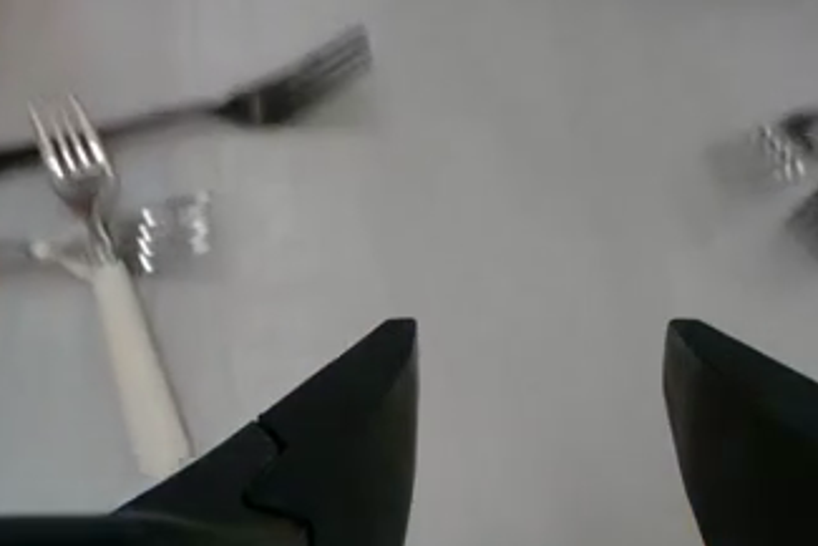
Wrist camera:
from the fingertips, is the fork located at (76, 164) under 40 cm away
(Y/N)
Y.
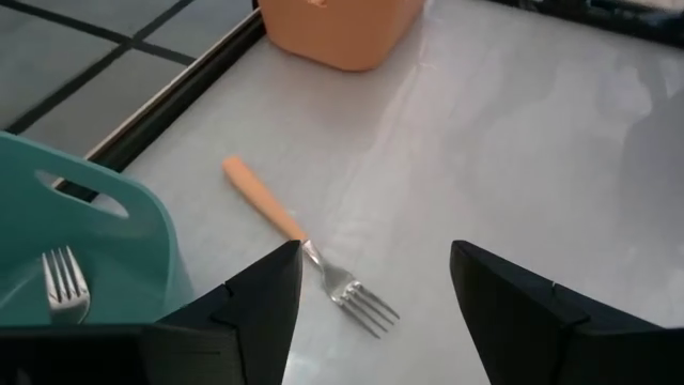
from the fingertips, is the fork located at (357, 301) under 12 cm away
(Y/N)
N.
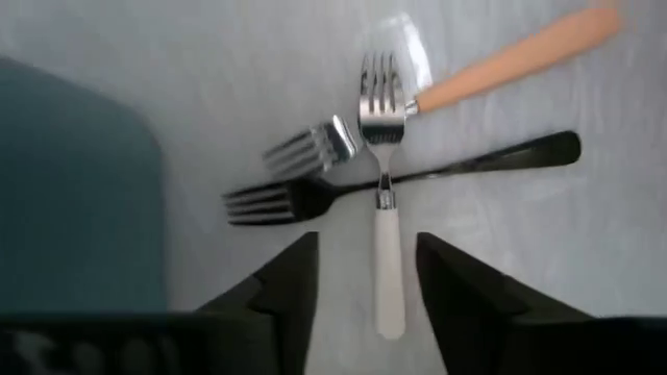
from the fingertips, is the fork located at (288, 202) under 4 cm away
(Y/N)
N.
